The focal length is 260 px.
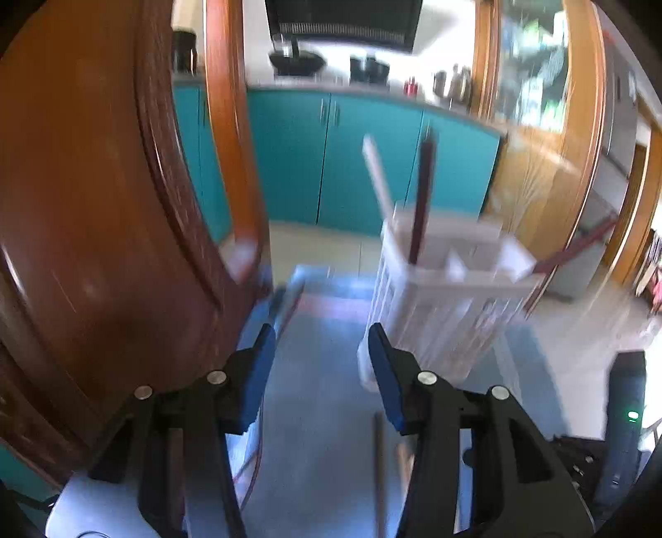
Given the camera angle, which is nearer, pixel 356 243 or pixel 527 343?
pixel 527 343

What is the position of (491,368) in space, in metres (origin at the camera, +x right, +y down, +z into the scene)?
(0.214, 0.127, 0.245)

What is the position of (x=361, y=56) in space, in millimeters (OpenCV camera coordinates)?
(253, -1268, 1130)

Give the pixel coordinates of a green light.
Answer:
(633,414)

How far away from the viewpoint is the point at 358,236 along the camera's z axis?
1330mm

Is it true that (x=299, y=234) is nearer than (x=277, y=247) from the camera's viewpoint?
No

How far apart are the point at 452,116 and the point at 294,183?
83.8 cm

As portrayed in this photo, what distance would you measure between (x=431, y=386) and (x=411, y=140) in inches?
46.22

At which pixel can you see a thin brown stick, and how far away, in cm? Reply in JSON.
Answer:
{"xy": [378, 455], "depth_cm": 17.5}

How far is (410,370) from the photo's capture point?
8.0 cm

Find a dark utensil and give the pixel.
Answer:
(424,195)

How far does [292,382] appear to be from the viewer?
0.224 metres

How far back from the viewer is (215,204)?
39.65 inches

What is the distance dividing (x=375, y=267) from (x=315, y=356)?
947 millimetres

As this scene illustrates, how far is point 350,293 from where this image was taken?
333 mm

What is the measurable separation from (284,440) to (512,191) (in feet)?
3.963

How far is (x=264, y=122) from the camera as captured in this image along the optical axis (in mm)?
1050

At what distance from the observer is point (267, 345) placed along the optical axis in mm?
101

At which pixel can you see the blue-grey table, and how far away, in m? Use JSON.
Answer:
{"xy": [322, 373], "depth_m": 0.242}

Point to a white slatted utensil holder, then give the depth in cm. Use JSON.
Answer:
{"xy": [438, 298], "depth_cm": 17.3}

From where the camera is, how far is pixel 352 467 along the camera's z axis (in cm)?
16.5
